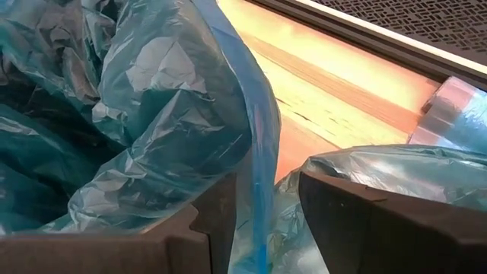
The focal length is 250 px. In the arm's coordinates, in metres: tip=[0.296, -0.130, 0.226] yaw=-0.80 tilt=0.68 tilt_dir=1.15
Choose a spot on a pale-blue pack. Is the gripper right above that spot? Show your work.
Pale-blue pack: at (456, 107)
Going straight down, the gripper lands at: (302, 197)
Gap right in the picture ≈ 0.180 m
Gap up in the picture ≈ 0.098 m
Picture right, in the arm's axes = (cos(yaw), sin(yaw)) = (cos(-0.80), sin(-0.80)) = (0.697, -0.717)
Picture up, in the arm's axes = (-sin(yaw), cos(yaw)) = (0.717, 0.697)
Move = gap right × picture right + gap up × picture up = 0.180 × (0.697, -0.717) + 0.098 × (0.717, 0.697) = (0.196, -0.061) m
Target = tip + move = (0.296, -0.130) + (0.196, -0.061) = (0.492, -0.191) m
Distance to move = √(0.196² + (-0.061)²) = 0.205 m
Lined up (within 0.02 m)? 0.205 ≥ 0.02, so no
